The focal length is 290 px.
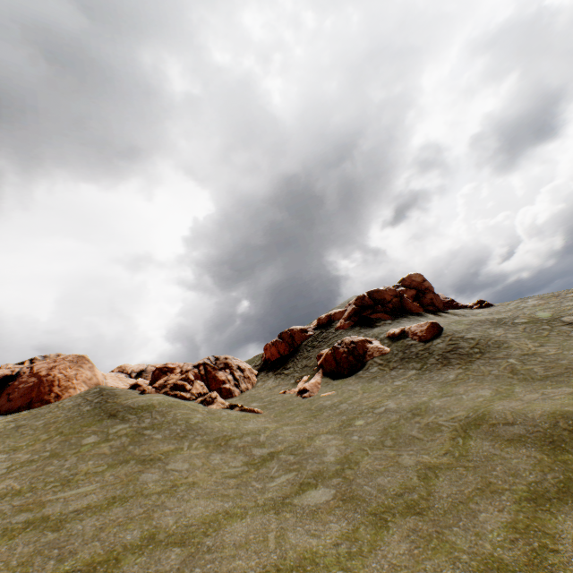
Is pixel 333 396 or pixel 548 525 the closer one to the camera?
pixel 548 525

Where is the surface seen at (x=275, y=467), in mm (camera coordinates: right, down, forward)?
(-508, 8222, 12992)

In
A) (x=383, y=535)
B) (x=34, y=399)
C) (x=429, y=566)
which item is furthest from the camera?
(x=34, y=399)

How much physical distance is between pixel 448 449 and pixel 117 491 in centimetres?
1343

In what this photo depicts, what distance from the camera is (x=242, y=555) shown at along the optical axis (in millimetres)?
7785

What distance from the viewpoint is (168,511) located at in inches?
390

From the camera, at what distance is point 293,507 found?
10.0 meters

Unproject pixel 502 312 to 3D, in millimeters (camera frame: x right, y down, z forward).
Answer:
(27122, 3201, 35938)

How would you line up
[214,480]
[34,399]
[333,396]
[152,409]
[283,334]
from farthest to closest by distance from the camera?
1. [283,334]
2. [34,399]
3. [333,396]
4. [152,409]
5. [214,480]

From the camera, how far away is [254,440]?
15898mm

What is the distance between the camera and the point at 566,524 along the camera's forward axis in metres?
7.37

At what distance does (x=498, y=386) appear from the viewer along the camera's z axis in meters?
16.3

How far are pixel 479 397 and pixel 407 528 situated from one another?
32.4ft

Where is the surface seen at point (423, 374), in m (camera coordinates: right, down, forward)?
(10.27, 6.63, 21.55)

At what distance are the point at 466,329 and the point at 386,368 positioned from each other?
316 inches

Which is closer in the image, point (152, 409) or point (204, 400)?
point (152, 409)

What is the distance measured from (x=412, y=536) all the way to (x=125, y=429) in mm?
16283

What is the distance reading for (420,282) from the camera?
151 feet

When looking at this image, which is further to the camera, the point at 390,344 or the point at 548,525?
the point at 390,344

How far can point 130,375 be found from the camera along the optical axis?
6000cm

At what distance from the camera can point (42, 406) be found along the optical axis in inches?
1011

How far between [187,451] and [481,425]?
45.9 ft

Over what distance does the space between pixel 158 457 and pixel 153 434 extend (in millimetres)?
2704
